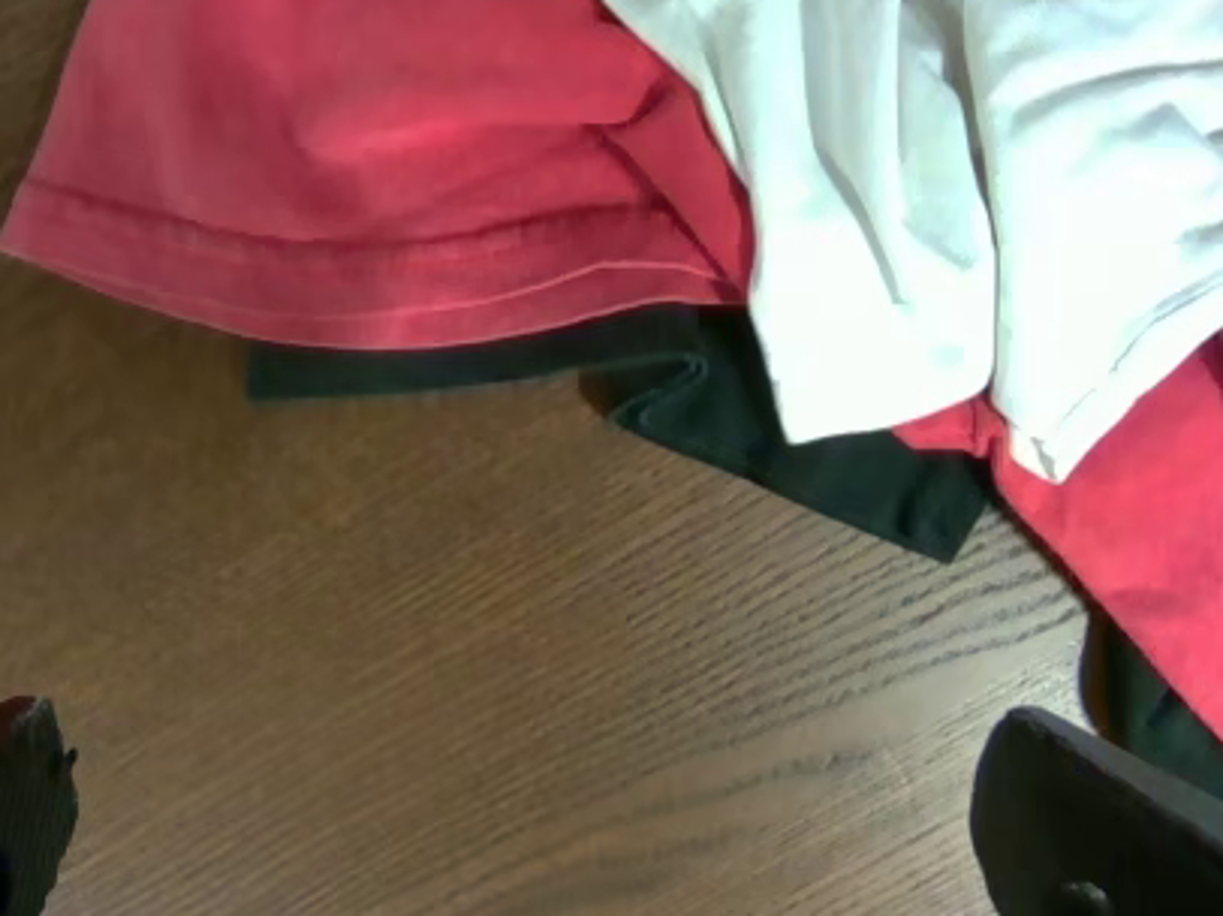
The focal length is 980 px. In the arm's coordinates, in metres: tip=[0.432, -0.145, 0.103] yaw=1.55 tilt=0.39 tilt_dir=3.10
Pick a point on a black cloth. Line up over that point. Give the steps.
Black cloth: at (832, 465)
Where the gripper would land: (519, 542)
Gap right in the picture ≈ 0.065 m
Gap up in the picture ≈ 0.018 m
Picture right, in the arm's axes = (cos(yaw), sin(yaw)) = (cos(1.55), sin(1.55)) = (0.021, 1.000)
Picture up, in the arm's axes = (-sin(yaw), cos(yaw)) = (-1.000, 0.021)
Move = gap right × picture right + gap up × picture up = 0.065 × (0.021, 1.000) + 0.018 × (-1.000, 0.021) = (-0.017, 0.065) m
New position = tip + move = (0.432, -0.145) + (-0.017, 0.065) = (0.415, -0.080) m
Length of the move = √((-0.017)² + 0.065²) = 0.067 m
Lined up before moving (within 0.02 m)? 0.067 ≥ 0.02, so no
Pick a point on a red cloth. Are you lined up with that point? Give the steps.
Red cloth: at (353, 100)
Where the gripper would land: (519, 542)
Gap right in the picture ≈ -0.033 m
Gap up in the picture ≈ 0.089 m
Picture right, in the arm's axes = (cos(yaw), sin(yaw)) = (cos(1.55), sin(1.55)) = (0.021, 1.000)
Picture up, in the arm's axes = (-sin(yaw), cos(yaw)) = (-1.000, 0.021)
Move = gap right × picture right + gap up × picture up = -0.033 × (0.021, 1.000) + 0.089 × (-1.000, 0.021) = (-0.090, -0.031) m
New position = tip + move = (0.432, -0.145) + (-0.090, -0.031) = (0.342, -0.176) m
Length of the move = √((-0.090)² + (-0.031)²) = 0.095 m
Lined up (within 0.02 m)? 0.095 ≥ 0.02, so no
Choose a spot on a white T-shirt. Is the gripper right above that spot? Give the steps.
White T-shirt: at (1073, 70)
Where the gripper would land: (519, 542)
Gap right in the picture ≈ 0.098 m
Gap up in the picture ≈ 0.091 m
Picture right, in the arm's axes = (cos(yaw), sin(yaw)) = (cos(1.55), sin(1.55)) = (0.021, 1.000)
Picture up, in the arm's axes = (-sin(yaw), cos(yaw)) = (-1.000, 0.021)
Move = gap right × picture right + gap up × picture up = 0.098 × (0.021, 1.000) + 0.091 × (-1.000, 0.021) = (-0.089, 0.100) m
New position = tip + move = (0.432, -0.145) + (-0.089, 0.100) = (0.343, -0.045) m
Length of the move = √((-0.089)² + 0.100²) = 0.134 m
Lined up (within 0.02 m)? 0.134 ≥ 0.02, so no
